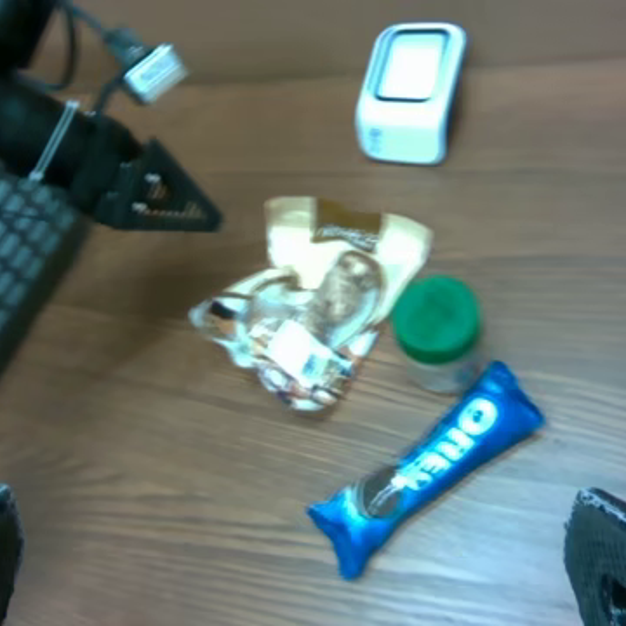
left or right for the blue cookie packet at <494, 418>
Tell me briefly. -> Right.
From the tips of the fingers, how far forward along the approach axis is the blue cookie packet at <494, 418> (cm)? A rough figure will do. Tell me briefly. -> That'd be 27 cm.
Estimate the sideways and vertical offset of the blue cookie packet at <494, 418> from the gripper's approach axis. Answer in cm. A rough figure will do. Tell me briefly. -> Move 15 cm right and 17 cm down.
